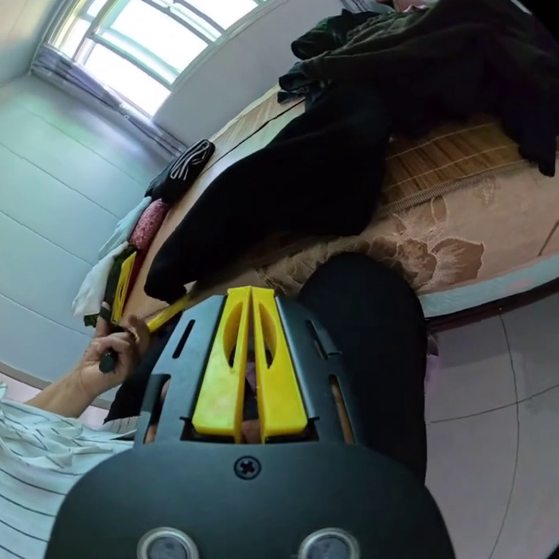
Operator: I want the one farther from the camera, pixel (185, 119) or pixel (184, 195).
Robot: pixel (185, 119)
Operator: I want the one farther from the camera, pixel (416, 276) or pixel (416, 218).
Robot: pixel (416, 276)
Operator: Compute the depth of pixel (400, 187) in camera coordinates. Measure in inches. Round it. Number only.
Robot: 12
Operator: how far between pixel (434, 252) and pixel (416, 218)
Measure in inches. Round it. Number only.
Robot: 2
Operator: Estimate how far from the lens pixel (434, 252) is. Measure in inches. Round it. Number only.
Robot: 12
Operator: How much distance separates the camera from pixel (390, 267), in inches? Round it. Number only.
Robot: 13
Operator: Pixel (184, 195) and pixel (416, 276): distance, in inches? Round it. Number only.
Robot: 50
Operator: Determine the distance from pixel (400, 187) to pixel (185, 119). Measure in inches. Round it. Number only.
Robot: 122
